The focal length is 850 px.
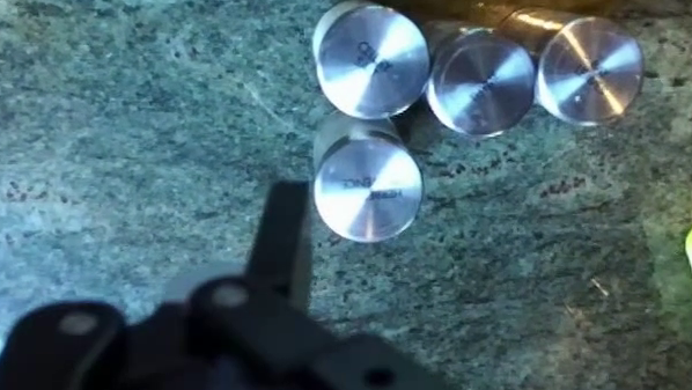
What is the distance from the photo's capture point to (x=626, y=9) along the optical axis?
1.395 ft

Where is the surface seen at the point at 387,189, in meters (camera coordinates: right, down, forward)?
(0.017, -0.003, 0.352)

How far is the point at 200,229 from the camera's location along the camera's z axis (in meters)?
0.450

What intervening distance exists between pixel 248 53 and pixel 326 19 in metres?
0.048

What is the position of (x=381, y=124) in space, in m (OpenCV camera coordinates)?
(0.016, -0.031, 0.371)

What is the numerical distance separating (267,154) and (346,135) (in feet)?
0.297

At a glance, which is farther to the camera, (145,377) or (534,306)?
(534,306)

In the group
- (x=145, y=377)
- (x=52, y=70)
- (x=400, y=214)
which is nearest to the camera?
(x=145, y=377)

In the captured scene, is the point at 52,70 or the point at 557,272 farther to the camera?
the point at 557,272

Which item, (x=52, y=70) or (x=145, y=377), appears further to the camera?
(x=52, y=70)

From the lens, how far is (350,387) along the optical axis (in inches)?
3.61

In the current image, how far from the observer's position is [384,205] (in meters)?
0.355

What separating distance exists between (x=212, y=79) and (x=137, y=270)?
4.31 inches

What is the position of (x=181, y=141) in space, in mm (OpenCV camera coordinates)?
(-84, -28, 435)

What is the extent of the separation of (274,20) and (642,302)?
25.4 cm

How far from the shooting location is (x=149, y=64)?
1.386 ft

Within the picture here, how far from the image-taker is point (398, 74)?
33.6 centimetres

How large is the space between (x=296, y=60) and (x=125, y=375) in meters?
0.327

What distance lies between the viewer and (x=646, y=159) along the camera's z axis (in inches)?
17.61

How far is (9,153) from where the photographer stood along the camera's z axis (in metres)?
0.431

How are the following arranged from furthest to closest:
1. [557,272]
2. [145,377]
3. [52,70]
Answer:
[557,272]
[52,70]
[145,377]

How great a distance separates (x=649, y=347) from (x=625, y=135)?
125 mm

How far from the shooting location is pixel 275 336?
0.108 meters
